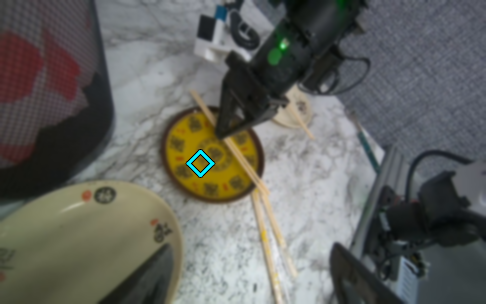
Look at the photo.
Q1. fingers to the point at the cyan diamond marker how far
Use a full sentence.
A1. From the fingertips, the distance to the point at the cyan diamond marker comes to 16.3cm.

